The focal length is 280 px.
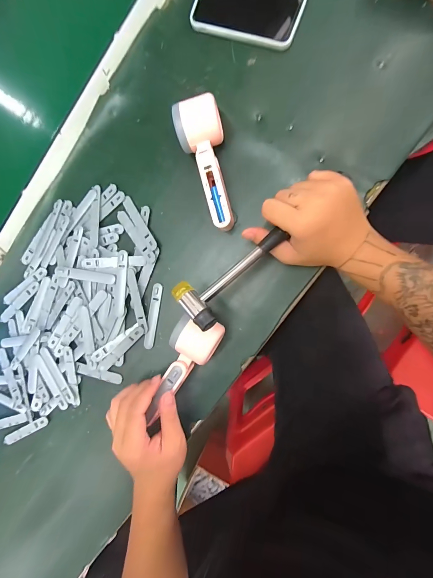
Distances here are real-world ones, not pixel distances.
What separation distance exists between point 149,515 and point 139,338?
21.9 centimetres

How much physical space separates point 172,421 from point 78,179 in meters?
0.372

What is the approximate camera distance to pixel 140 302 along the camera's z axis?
41.4 cm

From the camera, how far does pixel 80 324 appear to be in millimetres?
425

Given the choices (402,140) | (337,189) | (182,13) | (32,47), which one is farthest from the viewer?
(32,47)

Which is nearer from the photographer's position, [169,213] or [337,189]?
[337,189]

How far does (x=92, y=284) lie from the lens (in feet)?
1.396

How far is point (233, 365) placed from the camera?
1.296ft

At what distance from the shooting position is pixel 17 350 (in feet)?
1.525

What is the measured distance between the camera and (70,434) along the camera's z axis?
1.460 ft

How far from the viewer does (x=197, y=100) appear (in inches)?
13.71

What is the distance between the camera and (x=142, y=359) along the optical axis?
425mm

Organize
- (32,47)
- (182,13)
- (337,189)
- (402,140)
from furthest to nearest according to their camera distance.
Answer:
(32,47) → (182,13) → (402,140) → (337,189)

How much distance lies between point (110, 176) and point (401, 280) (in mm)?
411

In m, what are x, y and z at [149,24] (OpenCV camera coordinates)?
(-0.096, -0.378, 0.406)

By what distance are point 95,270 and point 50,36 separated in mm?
1584

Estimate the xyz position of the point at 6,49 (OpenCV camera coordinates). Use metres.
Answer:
(-0.888, -1.010, 1.203)

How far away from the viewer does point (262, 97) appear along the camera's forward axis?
38.6 centimetres

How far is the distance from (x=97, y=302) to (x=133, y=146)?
0.774ft

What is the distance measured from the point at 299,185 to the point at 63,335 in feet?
1.299

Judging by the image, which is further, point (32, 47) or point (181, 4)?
point (32, 47)

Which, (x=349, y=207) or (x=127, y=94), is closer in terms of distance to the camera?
(x=349, y=207)

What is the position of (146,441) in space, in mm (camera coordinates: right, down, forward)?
(-82, 180, 337)
